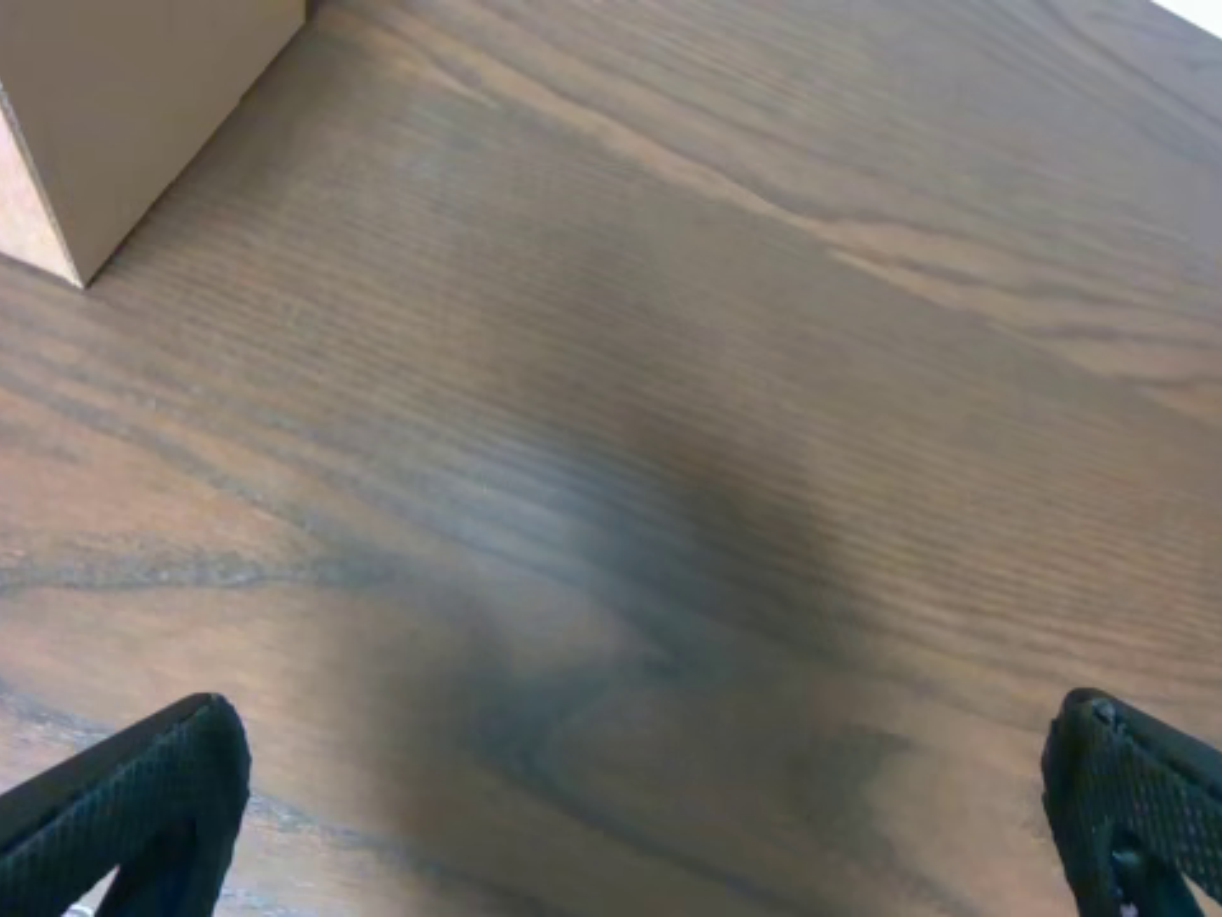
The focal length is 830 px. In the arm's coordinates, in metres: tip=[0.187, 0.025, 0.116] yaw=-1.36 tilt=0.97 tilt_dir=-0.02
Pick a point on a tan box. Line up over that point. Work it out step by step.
Tan box: at (24, 110)
Going straight down, the gripper lands at: (469, 836)
Error right in the picture ≈ -0.121 m
Error up in the picture ≈ 0.135 m
Picture right, in the arm's axes = (cos(yaw), sin(yaw)) = (cos(-1.36), sin(-1.36)) = (0.209, -0.978)
Picture up, in the arm's axes = (-sin(yaw), cos(yaw)) = (0.978, 0.209)
Move = error right * picture right + error up * picture up = -0.121 * (0.209, -0.978) + 0.135 * (0.978, 0.209) = (0.107, 0.147) m
Goal = tip + move = (0.187, 0.025) + (0.107, 0.147) = (0.294, 0.172) m
Length of the move = sqrt(0.107^2 + 0.147^2) = 0.182 m
Lined up before the move (within 0.02 m)? 0.182 >= 0.02, so no
